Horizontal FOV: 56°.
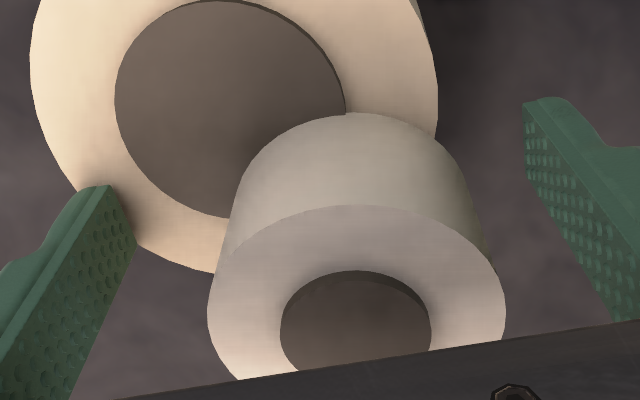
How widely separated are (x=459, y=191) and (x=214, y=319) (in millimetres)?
57

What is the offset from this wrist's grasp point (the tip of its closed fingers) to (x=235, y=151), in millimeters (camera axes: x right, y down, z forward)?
(-19, -6, -10)

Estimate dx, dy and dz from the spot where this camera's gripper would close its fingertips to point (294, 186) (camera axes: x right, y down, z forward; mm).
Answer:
(-4, 3, -38)

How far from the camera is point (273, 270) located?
0.373 feet

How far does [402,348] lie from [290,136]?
0.171 ft

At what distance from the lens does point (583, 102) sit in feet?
0.591

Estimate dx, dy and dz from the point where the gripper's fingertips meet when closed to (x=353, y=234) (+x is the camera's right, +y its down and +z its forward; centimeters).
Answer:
(0.7, 1.2, -4.4)

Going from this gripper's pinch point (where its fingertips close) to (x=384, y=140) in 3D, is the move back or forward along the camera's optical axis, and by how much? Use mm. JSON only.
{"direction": "back", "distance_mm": 26}

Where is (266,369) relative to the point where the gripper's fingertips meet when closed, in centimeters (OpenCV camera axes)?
(-1.1, 4.2, -2.4)

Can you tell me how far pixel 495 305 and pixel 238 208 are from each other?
5.6cm

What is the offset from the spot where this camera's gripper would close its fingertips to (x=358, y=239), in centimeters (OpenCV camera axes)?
(0.8, 1.3, -4.3)

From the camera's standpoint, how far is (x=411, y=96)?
0.136 m

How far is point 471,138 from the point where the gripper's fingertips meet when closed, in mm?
62

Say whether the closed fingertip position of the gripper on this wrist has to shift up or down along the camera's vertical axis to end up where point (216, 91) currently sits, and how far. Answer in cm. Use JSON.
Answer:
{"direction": "up", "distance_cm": 1.9}

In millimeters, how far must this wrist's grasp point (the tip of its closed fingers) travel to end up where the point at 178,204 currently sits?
37

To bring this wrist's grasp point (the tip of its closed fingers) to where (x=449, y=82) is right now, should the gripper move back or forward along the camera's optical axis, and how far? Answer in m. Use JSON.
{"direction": "forward", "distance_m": 0.027}

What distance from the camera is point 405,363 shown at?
6.4 centimetres

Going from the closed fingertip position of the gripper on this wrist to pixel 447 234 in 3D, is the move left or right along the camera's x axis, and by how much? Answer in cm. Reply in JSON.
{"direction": "right", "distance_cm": 2.4}

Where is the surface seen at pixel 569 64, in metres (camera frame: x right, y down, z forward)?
(0.073, -0.039, 0.175)

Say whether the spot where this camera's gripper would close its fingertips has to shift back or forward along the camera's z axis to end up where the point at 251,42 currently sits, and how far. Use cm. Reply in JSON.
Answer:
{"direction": "back", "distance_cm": 2.4}
